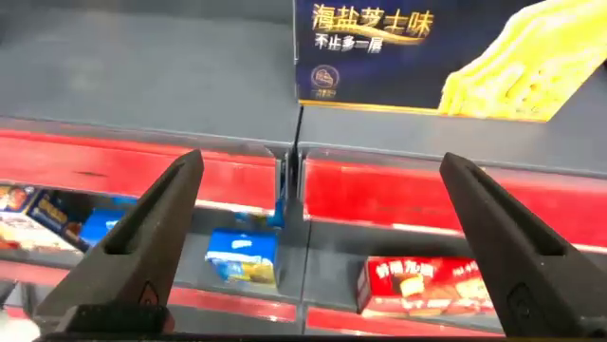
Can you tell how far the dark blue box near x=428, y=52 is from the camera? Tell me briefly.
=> The dark blue box near x=428, y=52 sits 17.0 centimetres from the camera.
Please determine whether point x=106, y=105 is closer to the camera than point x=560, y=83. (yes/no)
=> No.
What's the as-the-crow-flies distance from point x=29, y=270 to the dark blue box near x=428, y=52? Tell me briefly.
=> The straight-line distance between point x=29, y=270 and the dark blue box near x=428, y=52 is 71.8 centimetres.
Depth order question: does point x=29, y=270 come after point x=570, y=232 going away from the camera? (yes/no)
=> Yes.
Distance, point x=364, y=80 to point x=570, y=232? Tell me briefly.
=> Point x=570, y=232 lies at a distance from point x=364, y=80 of about 15.8 centimetres.
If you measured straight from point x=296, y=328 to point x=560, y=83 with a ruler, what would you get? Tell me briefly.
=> Point x=296, y=328 and point x=560, y=83 are 48.0 centimetres apart.
